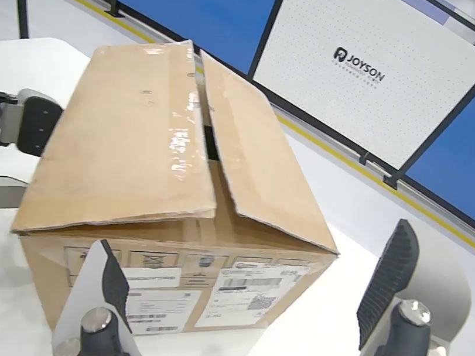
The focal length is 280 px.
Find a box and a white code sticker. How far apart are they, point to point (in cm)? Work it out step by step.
Box: pixel (214, 272), depth ≈ 23.7 cm
White code sticker: pixel (139, 276), depth ≈ 21.8 cm
Offset in the image plane ≈ 5.5 cm
Depth offset = 23.7 - 21.8 = 1.9 cm
Distance = √(offset in the image plane² + depth offset²) = √(5.5² + 1.9²) = 5.8 cm
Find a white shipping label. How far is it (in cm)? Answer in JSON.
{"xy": [243, 295], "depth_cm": 28.0}
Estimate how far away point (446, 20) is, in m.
1.693
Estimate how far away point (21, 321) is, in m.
0.270
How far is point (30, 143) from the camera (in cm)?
25.3
